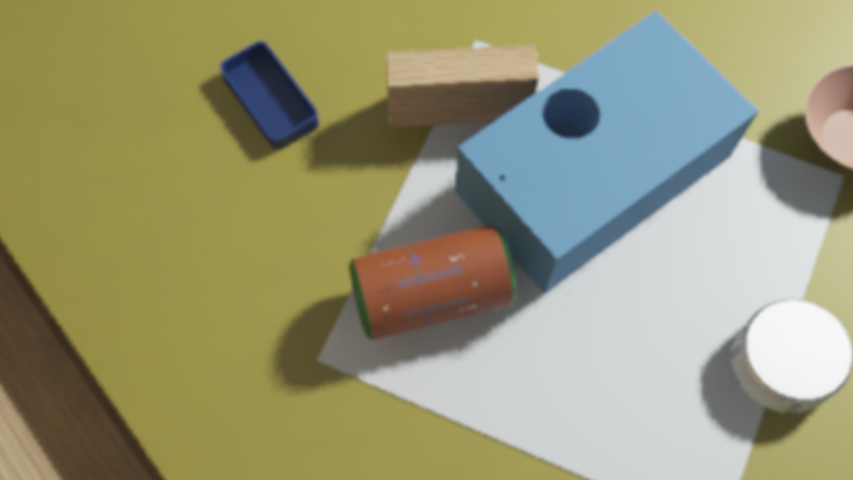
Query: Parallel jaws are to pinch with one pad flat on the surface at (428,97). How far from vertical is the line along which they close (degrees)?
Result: 89
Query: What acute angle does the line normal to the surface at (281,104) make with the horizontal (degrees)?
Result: 89
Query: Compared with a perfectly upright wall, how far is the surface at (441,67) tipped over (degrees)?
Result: 90
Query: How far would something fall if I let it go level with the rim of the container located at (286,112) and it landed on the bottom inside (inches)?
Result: 0.6
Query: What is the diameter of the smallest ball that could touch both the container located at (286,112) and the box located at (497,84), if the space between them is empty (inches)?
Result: 2.4
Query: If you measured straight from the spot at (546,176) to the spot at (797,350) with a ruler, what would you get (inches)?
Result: 9.2
